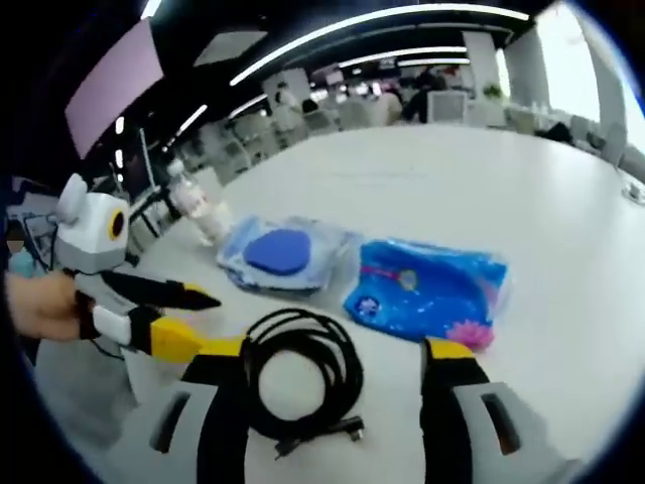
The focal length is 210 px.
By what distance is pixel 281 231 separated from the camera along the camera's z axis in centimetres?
30.5

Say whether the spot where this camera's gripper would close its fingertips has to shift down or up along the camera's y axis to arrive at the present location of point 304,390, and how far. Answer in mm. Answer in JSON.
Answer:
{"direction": "down", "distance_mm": 58}

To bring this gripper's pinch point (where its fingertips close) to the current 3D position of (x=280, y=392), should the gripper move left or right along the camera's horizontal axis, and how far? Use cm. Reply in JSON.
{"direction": "left", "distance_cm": 5.4}

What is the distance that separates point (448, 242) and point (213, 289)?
31.6 centimetres

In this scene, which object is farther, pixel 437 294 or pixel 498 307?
pixel 437 294

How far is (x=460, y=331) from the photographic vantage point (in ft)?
0.432

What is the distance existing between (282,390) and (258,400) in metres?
0.023

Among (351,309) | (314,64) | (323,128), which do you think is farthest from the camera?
(314,64)

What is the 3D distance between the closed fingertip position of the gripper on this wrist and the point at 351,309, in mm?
53

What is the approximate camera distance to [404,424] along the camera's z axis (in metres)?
0.101

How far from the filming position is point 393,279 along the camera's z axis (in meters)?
0.187

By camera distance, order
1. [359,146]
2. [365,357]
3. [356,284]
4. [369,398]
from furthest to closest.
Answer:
1. [359,146]
2. [356,284]
3. [365,357]
4. [369,398]

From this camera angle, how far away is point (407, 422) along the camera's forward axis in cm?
10.1

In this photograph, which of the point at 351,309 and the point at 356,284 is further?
the point at 356,284

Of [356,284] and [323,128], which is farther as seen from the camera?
[323,128]

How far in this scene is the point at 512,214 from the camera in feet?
0.730

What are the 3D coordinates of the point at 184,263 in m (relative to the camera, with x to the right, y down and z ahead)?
(-0.297, 0.035, 0.353)

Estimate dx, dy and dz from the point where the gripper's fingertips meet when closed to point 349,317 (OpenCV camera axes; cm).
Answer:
(0.3, 0.9, 5.7)

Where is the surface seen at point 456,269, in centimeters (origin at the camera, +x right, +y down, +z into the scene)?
(10.2, 2.0, 15.6)

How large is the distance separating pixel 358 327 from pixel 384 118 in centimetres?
233.3

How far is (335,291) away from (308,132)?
3.270 meters

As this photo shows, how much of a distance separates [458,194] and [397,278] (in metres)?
0.212

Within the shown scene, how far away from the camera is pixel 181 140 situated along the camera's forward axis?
355.6 centimetres

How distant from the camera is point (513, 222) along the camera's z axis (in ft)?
0.692

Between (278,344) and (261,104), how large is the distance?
515.2 cm

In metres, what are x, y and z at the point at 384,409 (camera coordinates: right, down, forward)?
(0.036, 0.114, 0.114)

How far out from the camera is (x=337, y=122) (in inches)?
106.79
